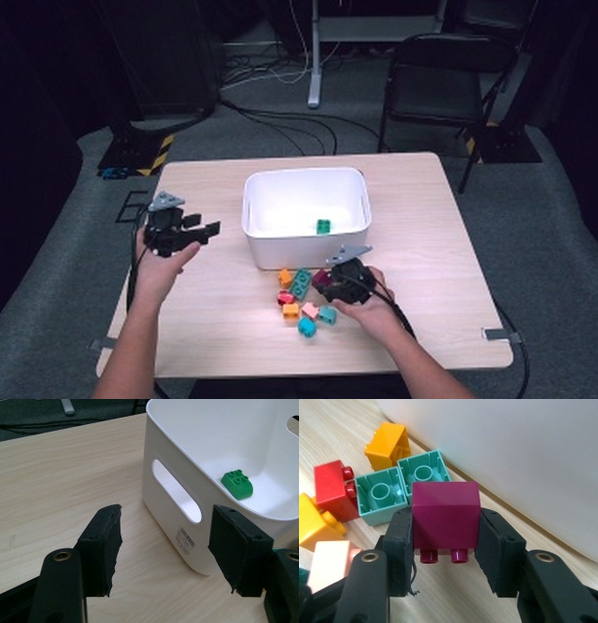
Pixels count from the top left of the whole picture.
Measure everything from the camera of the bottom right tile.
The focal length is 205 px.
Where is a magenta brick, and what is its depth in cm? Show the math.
Location: (444, 520)
Edge pixels: (446, 482), (446, 549)
Size in the image = 549 - 482 = 67 px
Real size ≈ 2.8 cm
Depth = focal length · real size / size in the image = 205 · 2.8 / 67 = 8.6 cm
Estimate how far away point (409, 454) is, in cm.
17.3
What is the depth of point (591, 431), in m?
0.070
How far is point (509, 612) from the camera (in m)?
0.119
